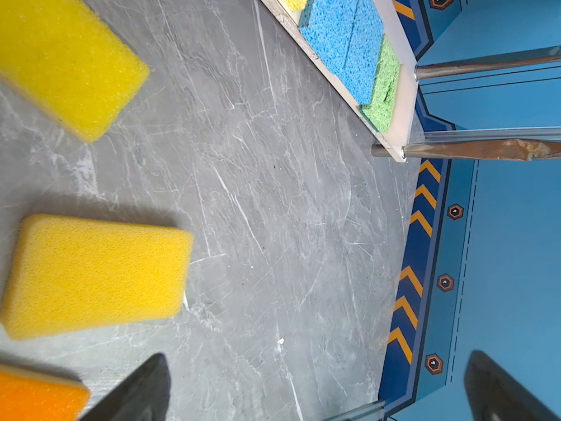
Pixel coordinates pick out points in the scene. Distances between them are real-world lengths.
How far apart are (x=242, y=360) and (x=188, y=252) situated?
0.175m

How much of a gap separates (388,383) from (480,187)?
0.574 m

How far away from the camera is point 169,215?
0.293 meters

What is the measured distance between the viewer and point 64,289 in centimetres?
22.2

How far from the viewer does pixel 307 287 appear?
476 mm

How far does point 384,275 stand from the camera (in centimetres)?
71.5

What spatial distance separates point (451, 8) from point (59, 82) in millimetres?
652

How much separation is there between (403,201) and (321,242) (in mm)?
402

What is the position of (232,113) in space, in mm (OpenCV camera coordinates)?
(-50, -99, 333)

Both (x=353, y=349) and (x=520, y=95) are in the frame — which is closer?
(x=353, y=349)

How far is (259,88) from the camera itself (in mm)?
359

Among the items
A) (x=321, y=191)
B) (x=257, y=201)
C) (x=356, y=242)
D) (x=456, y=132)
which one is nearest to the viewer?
(x=257, y=201)

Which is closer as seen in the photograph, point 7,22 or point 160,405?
point 160,405

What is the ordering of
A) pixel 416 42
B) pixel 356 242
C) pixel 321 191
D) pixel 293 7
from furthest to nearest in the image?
pixel 416 42 > pixel 356 242 > pixel 321 191 > pixel 293 7

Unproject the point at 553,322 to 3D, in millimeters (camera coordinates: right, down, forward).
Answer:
(629, 242, 636)

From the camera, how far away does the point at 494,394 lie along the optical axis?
76mm

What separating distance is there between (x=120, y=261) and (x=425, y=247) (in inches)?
32.56

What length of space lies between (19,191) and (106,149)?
57 millimetres

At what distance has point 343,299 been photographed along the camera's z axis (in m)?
0.570

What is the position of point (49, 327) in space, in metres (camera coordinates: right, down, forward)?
(-0.145, 0.069, 0.218)

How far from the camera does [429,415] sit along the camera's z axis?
0.733 meters

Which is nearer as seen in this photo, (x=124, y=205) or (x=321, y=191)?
(x=124, y=205)

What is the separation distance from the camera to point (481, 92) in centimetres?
70.3
